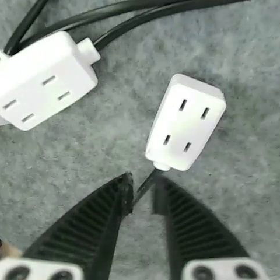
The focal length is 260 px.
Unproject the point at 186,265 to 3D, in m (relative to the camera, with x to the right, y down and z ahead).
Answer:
(0.013, 0.036, 0.075)

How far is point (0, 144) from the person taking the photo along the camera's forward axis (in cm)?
17.6

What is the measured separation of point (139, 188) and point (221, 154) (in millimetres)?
61

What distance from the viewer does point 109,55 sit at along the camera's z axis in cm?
14.8

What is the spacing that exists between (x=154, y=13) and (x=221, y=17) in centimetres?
3.4

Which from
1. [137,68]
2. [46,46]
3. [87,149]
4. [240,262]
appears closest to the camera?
[240,262]

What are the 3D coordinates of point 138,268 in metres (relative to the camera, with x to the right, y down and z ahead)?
(-0.001, 0.105, 0.217)

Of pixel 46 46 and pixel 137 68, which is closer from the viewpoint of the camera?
pixel 46 46

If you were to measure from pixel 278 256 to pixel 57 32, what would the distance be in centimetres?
22.2

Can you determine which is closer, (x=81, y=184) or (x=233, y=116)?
(x=233, y=116)

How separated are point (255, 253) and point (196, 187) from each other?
0.080m

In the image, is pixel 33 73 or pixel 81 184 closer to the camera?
pixel 33 73

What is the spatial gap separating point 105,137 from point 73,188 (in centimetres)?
4.7

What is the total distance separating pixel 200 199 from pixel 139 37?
11.6cm

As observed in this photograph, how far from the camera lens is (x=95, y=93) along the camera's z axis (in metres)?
0.158

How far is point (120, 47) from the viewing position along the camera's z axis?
0.479 ft

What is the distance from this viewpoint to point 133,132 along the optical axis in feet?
0.551

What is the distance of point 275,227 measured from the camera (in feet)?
0.631

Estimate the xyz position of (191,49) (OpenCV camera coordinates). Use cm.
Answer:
(2.8, -4.9, 14.2)

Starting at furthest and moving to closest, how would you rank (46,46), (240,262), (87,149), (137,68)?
1. (87,149)
2. (137,68)
3. (46,46)
4. (240,262)

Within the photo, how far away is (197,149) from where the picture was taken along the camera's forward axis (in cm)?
14.6

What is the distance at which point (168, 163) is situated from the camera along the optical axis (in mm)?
152

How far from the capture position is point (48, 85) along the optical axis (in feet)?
0.436
